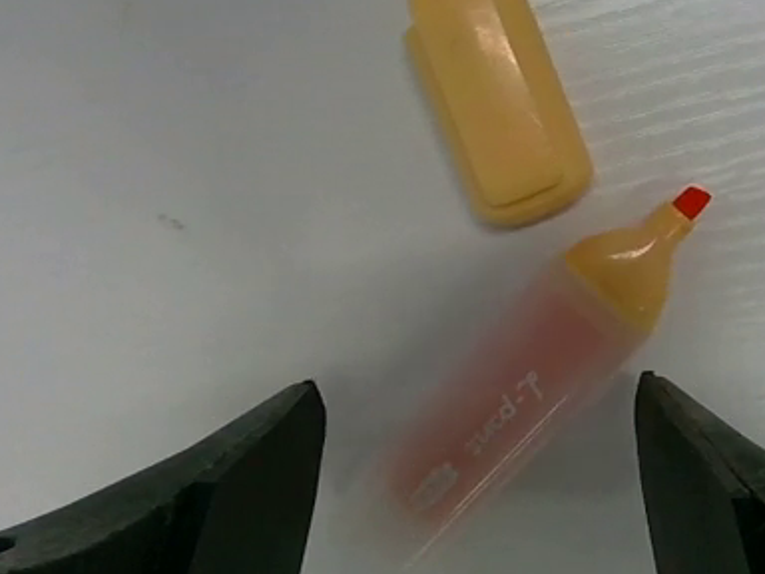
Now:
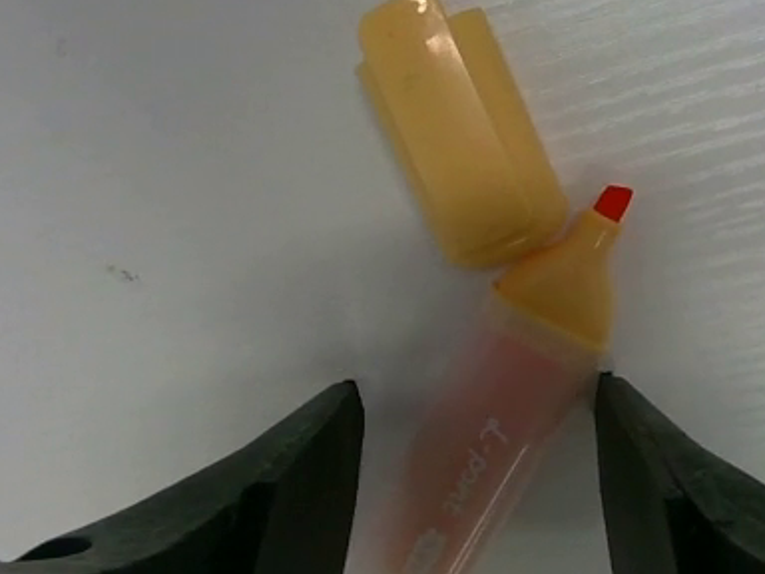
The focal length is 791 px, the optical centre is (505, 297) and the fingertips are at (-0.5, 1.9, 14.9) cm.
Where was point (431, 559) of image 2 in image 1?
[442, 489]
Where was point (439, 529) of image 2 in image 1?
[455, 465]
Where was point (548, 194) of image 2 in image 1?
[574, 151]
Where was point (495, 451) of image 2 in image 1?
[527, 403]
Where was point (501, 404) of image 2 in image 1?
[540, 361]
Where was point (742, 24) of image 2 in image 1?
[758, 1]
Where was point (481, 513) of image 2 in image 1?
[500, 458]
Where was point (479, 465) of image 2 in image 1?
[509, 413]
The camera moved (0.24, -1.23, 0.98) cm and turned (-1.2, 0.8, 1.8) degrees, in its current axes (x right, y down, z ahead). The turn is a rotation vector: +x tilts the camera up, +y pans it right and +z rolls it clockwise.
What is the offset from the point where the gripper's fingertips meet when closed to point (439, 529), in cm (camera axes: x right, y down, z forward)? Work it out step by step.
In image 1: (455, 465)
Lens distortion: small
With the camera's turn undone = (455, 465) rotated by (1.2, -0.8, -1.8) degrees = (449, 450)
Disparity in y = 450 - 529 = -79 px
Pixels from centre = 450 - 297 = 153 px
Depth = (focal length * move down - pixels from centre * move ahead) / disparity = (791 * (-1.23) - 153 * 0.98) / (-79) = (-972.93 - 149.94) / (-79) = -1122.87 / (-79) = 14.2 cm
Right of the camera = (x - centre x) * depth / focal length = (439 - 505) * 14.2 / 791 = -1.2 cm
Down from the camera = (y - centre y) * depth / focal length = (529 - 297) * 14.2 / 791 = 4.2 cm
Offset = (right, down, depth) - fingertips = (-1.2, 4.2, 14.2) - (-0.5, 1.9, 14.9) = (-0.7, 2.3, -0.7) cm
Between the fingers? yes
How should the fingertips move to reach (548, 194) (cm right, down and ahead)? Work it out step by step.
In image 1: (574, 151)
Lens distortion: small
With the camera's turn undone = (574, 151) rotated by (1.2, -0.8, -1.8) degrees = (558, 132)
Disparity in y = 132 - 194 = -62 px
Pixels from centre = 132 - 297 = -165 px
Depth = (focal length * move down - pixels from centre * move ahead) / disparity = (791 * (-1.23) - (-165) * 0.98) / (-62) = (-972.93 - (-161.7)) / (-62) = -811.23 / (-62) = 13.1 cm
Right of the camera = (x - centre x) * depth / focal length = (548 - 505) * 13.1 / 791 = 0.7 cm
Down from the camera = (y - centre y) * depth / focal length = (194 - 297) * 13.1 / 791 = -1.7 cm
Offset = (right, down, depth) - fingertips = (0.7, -1.7, 13.1) - (-0.5, 1.9, 14.9) = (1.2, -3.6, -1.8) cm
Between the fingers? no
